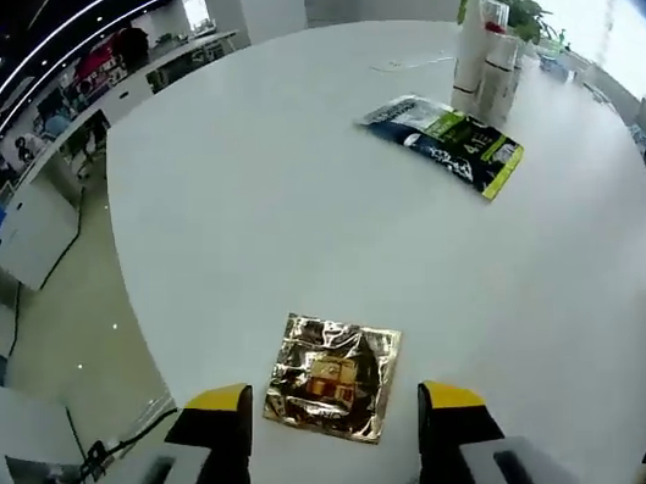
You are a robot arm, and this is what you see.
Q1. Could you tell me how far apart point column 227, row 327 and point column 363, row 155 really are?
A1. 0.178 metres.

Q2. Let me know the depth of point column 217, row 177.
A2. 0.233 metres.

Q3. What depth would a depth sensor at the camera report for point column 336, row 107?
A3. 0.281 metres.

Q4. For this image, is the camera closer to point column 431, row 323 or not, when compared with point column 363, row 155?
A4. Yes.

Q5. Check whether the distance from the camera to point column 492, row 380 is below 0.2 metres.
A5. Yes.

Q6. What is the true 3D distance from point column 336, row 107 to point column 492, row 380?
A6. 0.307 metres.

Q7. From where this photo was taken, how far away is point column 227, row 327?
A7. 0.148 metres.

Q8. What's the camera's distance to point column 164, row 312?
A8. 0.159 metres.

